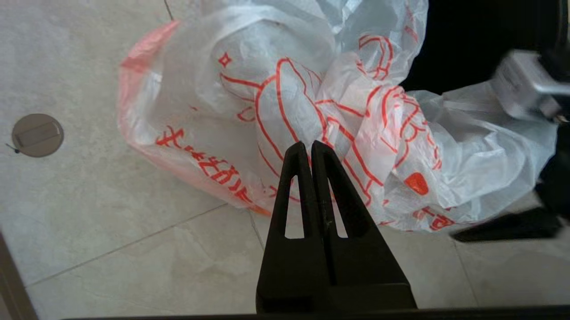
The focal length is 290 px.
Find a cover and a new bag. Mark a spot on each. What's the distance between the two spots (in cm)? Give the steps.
Cover: pixel (37, 135), depth: about 40.0 cm
New bag: pixel (285, 111), depth: about 14.4 cm
Gap in the image plane: about 34.1 cm
Depth gap = 40.0 - 14.4 = 25.6 cm
Total distance = sqrt(gap in the image plane^2 + depth gap^2) = sqrt(34.1^2 + 25.6^2) = 42.6 cm
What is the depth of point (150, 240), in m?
0.412
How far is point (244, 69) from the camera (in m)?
0.148
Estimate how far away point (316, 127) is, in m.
0.146
